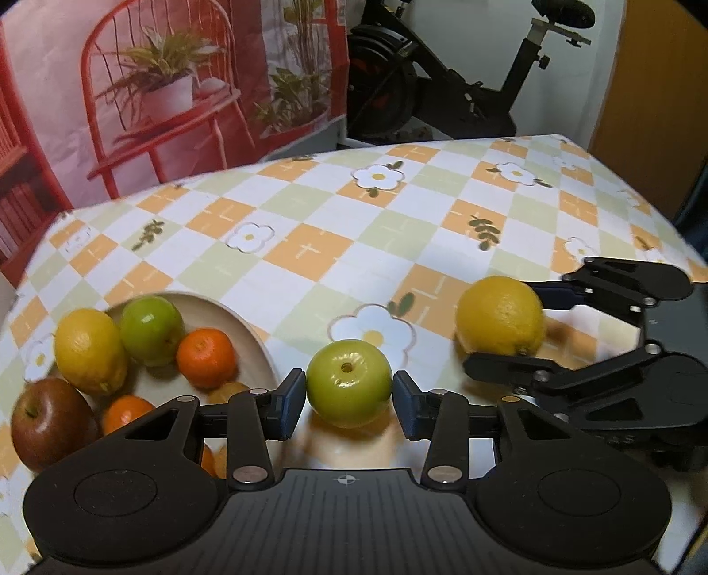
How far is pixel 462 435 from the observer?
7.6cm

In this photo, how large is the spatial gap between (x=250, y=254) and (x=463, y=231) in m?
0.190

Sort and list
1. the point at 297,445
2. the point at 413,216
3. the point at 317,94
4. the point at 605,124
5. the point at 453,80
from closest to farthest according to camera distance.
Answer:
the point at 297,445, the point at 413,216, the point at 605,124, the point at 453,80, the point at 317,94

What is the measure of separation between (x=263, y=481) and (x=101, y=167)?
0.759m

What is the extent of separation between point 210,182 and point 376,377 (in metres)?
0.328

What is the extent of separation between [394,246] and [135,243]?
0.262 meters

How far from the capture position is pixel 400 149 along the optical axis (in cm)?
39.3

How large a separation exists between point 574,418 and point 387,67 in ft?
4.188

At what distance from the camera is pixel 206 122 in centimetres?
70.0

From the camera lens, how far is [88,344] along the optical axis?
0.157 meters

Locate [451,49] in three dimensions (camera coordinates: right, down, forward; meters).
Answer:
(0.437, -1.051, 1.047)

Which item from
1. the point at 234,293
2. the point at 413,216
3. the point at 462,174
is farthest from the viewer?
the point at 462,174

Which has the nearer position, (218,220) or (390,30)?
(218,220)

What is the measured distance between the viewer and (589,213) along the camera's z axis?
30.9 centimetres

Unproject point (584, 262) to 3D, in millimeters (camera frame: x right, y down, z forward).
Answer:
(166, -25, 187)

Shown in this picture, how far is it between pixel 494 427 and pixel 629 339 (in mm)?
223

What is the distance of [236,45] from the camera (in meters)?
0.633

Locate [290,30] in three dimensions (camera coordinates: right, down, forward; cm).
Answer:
(-17.0, -80.0, 73.5)

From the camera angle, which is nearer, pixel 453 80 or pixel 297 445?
pixel 297 445

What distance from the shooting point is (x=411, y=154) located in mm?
383

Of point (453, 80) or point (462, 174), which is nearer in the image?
point (462, 174)

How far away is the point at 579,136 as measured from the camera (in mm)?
994

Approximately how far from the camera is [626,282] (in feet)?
0.508
